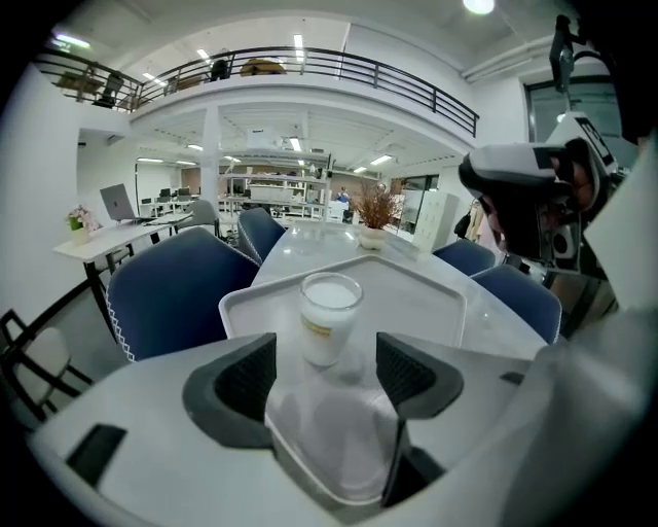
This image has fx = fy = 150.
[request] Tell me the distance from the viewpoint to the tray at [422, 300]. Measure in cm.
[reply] 27.8
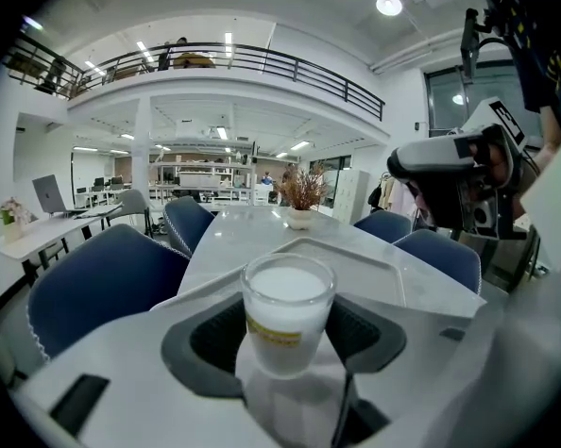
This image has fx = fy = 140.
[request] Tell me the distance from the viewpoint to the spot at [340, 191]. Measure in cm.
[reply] 424.5
